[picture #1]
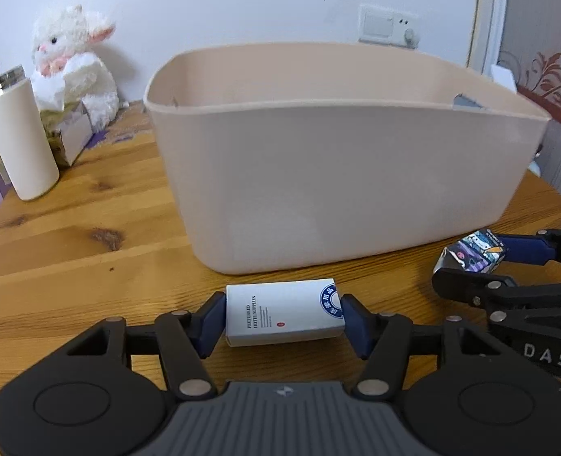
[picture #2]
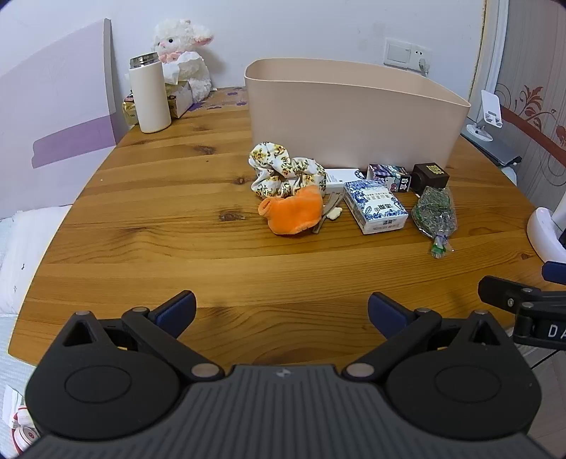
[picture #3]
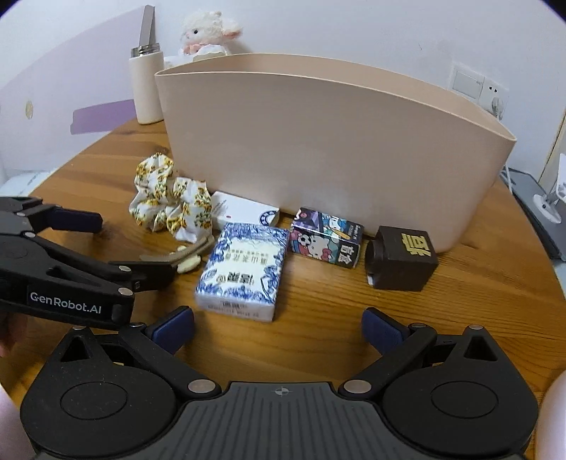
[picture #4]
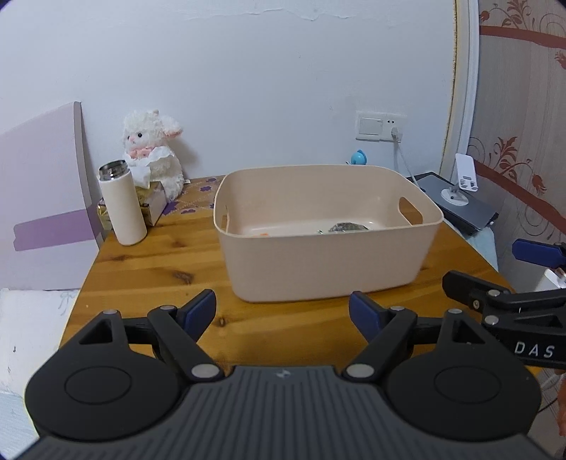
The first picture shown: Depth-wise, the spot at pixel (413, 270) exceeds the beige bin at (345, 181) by 2.4 inches.
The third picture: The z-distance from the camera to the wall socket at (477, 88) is 16.2 inches.
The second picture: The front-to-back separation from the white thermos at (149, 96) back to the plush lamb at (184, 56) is 3.5 inches.
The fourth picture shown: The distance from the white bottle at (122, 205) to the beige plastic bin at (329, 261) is 14.2 inches.
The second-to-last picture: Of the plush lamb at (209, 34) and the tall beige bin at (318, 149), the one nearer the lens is the tall beige bin.
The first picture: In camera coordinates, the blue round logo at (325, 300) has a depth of 5.9 inches.
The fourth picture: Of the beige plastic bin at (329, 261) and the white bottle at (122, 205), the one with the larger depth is the white bottle.
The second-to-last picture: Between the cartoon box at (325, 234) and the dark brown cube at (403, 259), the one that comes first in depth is the dark brown cube.
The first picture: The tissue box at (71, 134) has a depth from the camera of 12.7 inches.
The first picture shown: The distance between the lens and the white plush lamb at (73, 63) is 12.5 inches.
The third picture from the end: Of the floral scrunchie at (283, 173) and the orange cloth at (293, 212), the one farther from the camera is the floral scrunchie.
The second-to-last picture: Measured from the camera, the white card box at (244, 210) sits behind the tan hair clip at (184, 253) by 1.1 inches.
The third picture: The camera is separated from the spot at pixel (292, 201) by 7.9 inches.
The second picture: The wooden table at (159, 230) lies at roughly 9.9 inches from the camera.
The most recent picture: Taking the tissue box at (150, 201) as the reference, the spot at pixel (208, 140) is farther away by 6.9 inches.
